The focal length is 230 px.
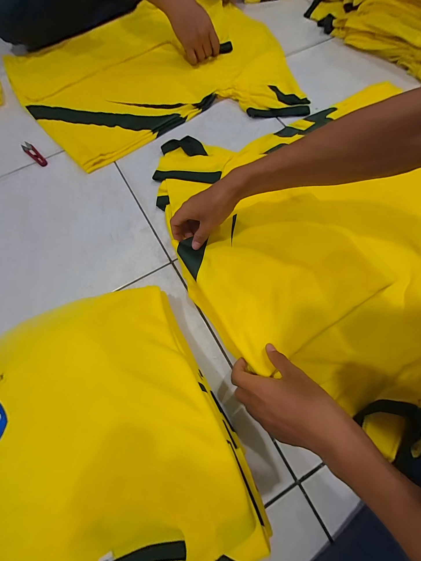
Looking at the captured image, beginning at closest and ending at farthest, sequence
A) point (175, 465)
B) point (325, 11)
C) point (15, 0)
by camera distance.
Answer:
1. point (175, 465)
2. point (15, 0)
3. point (325, 11)

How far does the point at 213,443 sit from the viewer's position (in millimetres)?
234

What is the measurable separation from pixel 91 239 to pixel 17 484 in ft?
1.24

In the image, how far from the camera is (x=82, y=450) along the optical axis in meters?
0.23

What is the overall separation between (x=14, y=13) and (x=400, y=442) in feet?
4.15

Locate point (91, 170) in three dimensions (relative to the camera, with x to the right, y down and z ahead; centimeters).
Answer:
(-26.6, -24.5, 51.6)

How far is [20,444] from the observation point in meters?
0.23

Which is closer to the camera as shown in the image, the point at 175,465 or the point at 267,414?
the point at 175,465

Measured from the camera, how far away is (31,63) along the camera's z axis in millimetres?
638

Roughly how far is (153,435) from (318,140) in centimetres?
38.3

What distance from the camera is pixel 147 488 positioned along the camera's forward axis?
8.70 inches

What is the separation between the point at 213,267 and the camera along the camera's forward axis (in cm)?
40.1

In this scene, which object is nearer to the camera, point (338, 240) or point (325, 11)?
point (338, 240)

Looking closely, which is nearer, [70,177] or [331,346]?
[331,346]

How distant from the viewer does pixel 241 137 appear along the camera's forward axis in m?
0.55

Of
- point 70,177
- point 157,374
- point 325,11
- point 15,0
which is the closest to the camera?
point 157,374

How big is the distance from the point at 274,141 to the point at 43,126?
1.807 feet

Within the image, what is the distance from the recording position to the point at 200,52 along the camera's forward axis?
0.61 metres

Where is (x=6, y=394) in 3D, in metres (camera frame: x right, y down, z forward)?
(-0.216, 0.120, 0.245)

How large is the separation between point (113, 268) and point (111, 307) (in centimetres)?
17.5

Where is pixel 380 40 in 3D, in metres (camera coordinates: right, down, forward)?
(0.438, -0.620, 0.596)

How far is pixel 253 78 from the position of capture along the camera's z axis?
1.925 ft

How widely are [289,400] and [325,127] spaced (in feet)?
1.06
